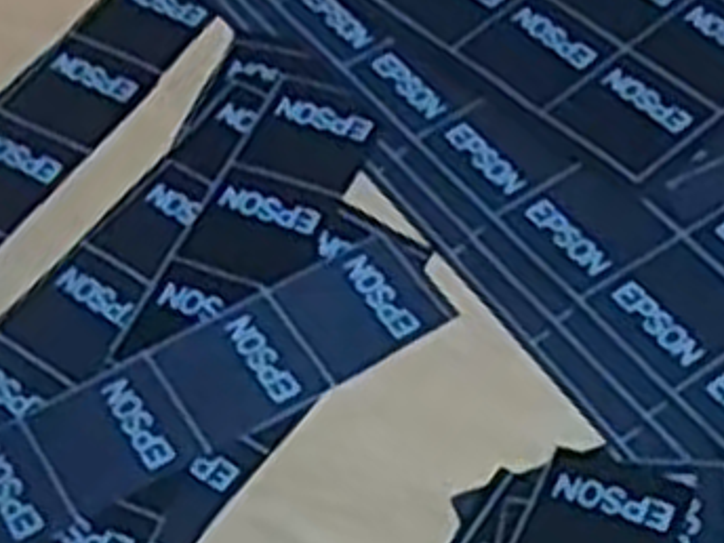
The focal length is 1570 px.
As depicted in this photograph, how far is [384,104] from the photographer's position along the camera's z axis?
0.509m

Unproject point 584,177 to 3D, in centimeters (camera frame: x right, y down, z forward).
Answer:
(6.8, -2.9, 48.5)

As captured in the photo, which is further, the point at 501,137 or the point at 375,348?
the point at 501,137

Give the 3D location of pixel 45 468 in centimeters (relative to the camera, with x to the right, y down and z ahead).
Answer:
(-8.8, 5.4, 43.3)

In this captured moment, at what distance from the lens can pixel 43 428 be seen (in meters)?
0.442

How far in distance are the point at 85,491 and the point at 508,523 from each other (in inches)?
4.55

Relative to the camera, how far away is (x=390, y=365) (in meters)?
0.448

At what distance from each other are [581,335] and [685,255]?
0.042 metres

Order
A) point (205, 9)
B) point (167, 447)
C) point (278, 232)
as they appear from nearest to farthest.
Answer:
point (167, 447)
point (278, 232)
point (205, 9)

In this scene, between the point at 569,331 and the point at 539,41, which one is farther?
the point at 539,41

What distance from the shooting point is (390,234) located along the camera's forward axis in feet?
1.564

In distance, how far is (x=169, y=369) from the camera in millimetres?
453

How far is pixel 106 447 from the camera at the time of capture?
436 mm

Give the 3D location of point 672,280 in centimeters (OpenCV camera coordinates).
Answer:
(9.1, 0.3, 46.0)

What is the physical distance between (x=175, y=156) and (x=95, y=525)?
13.2 centimetres

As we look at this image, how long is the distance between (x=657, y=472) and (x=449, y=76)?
15.9 cm

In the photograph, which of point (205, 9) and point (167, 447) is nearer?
point (167, 447)

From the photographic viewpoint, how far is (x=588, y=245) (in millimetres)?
469

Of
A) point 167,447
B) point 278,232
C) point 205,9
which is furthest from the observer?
point 205,9

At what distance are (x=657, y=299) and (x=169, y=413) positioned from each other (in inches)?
5.68

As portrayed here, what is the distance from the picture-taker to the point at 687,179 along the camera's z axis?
1.582 ft

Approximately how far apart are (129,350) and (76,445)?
0.034m

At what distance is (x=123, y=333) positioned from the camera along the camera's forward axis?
46.0 cm
